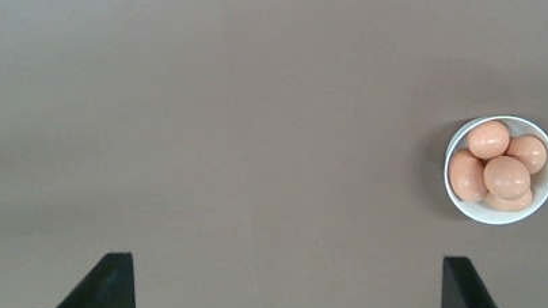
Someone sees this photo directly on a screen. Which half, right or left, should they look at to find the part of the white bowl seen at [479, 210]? right
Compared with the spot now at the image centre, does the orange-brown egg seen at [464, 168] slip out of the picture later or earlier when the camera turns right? later
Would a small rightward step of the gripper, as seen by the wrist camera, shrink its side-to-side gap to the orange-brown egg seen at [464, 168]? yes
